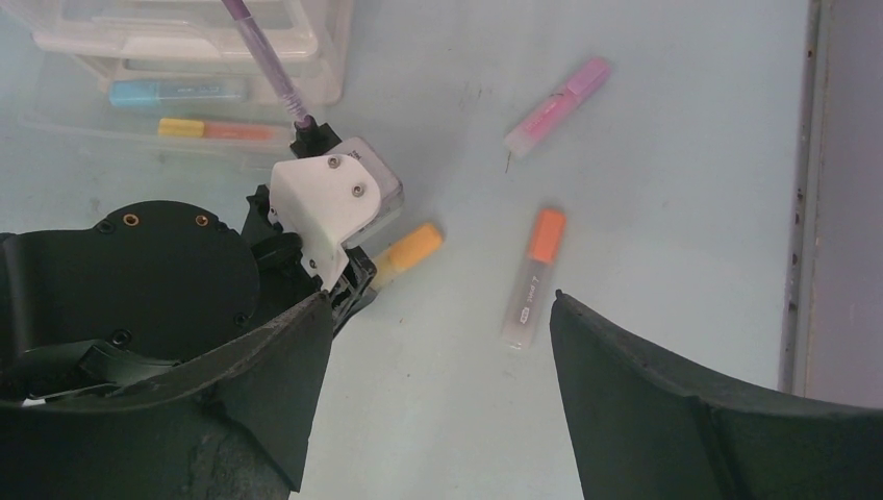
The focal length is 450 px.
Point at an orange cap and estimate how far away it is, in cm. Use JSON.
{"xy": [550, 224], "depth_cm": 36.9}
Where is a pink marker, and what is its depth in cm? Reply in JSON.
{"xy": [547, 117], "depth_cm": 39.3}
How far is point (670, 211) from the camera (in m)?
0.382
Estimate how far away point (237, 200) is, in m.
0.399
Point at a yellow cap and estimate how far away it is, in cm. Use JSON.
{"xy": [176, 127], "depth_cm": 39.0}
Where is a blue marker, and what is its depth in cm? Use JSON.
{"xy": [133, 93], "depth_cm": 39.4}
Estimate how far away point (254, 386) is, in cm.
8.7
